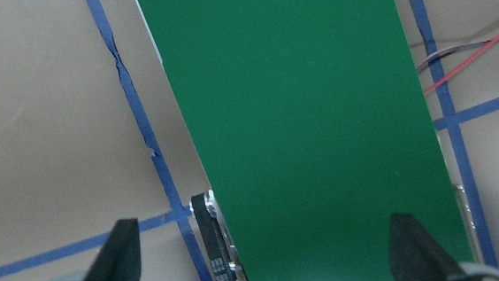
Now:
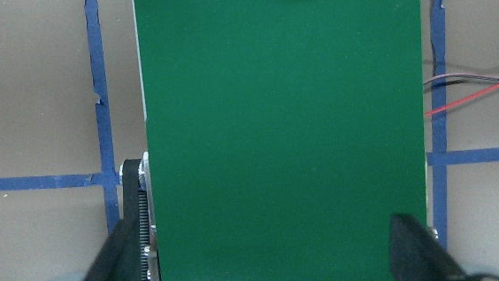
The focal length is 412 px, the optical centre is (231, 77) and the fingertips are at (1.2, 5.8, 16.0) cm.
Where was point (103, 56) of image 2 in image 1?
[146, 116]
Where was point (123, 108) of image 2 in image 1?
[175, 153]
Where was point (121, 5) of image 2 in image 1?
[149, 71]
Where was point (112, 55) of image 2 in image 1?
[154, 113]
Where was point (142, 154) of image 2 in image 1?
[206, 189]
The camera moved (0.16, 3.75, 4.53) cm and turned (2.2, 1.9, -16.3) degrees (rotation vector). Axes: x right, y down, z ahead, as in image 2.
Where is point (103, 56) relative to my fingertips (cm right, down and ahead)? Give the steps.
Same point in image 1: (146, 116)
Lens distortion: small
Without the rotation = (146, 116) rotated by (-2.2, -1.9, 16.3) degrees = (122, 104)
Shift in y = 104 - 56 = 48 px
Pixels from centre = 104 - 77 = 27 px
Depth = (focal length * move down - pixels from centre * move ahead) / shift = (412 * 3.75 - 27 * 4.53) / 48 = (1545 - 122.31) / 48 = 1422.69 / 48 = 29.6 cm
Right of the camera = (x - centre x) * depth / focal length = (103 - 231) * 29.6 / 412 = -9.2 cm
Down from the camera = (y - centre y) * depth / focal length = (56 - 77) * 29.6 / 412 = -1.5 cm
Offset = (right, down, depth) - fingertips = (-9.2, -1.5, 29.6) - (1.2, 5.8, 16.0) = (-10.4, -7.3, 13.6) cm
Between the fingers? no
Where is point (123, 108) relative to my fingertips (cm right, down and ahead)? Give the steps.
Same point in image 1: (175, 153)
Lens distortion: small
Without the rotation = (175, 153) rotated by (-2.2, -1.9, 16.3) degrees = (139, 149)
Shift in y = 149 - 108 = 41 px
Pixels from centre = 149 - 77 = 72 px
Depth = (focal length * move down - pixels from centre * move ahead) / shift = (412 * 3.75 - 72 * 4.53) / 41 = (1545 - 326.16) / 41 = 1218.84 / 41 = 29.7 cm
Right of the camera = (x - centre x) * depth / focal length = (123 - 231) * 29.7 / 412 = -7.8 cm
Down from the camera = (y - centre y) * depth / focal length = (108 - 77) * 29.7 / 412 = 2.2 cm
Offset = (right, down, depth) - fingertips = (-7.8, 2.2, 29.7) - (1.2, 5.8, 16.0) = (-9.0, -3.6, 13.7) cm
Between the fingers? no
